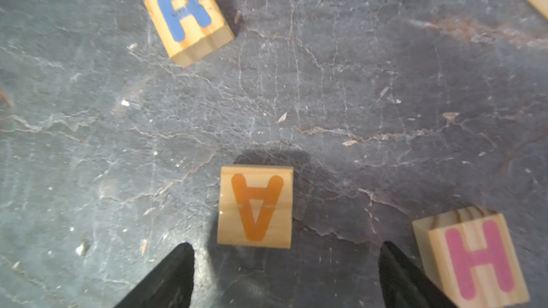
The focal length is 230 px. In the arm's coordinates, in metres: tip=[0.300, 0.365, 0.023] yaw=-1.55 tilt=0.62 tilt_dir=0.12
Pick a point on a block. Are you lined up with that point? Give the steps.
Block: pixel (254, 207)
Where the gripper would land, going straight down: (290, 251)
Gap right in the picture ≈ -0.014 m
Gap up in the picture ≈ 0.020 m
Picture right, in the arm's axes = (cos(yaw), sin(yaw)) = (cos(-1.55), sin(-1.55)) = (0.021, -1.000)
Picture up, in the arm's axes = (-sin(yaw), cos(yaw)) = (1.000, 0.021)
Move = gap right × picture right + gap up × picture up = -0.014 × (0.021, -1.000) + 0.020 × (1.000, 0.021) = (0.020, 0.014) m
Target = tip + move = (0.300, 0.365) + (0.020, 0.014) = (0.320, 0.379) m
Length of the move = √(0.020² + 0.014²) = 0.024 m
Lined up (within 0.02 m)? 0.024 ≥ 0.02, so no
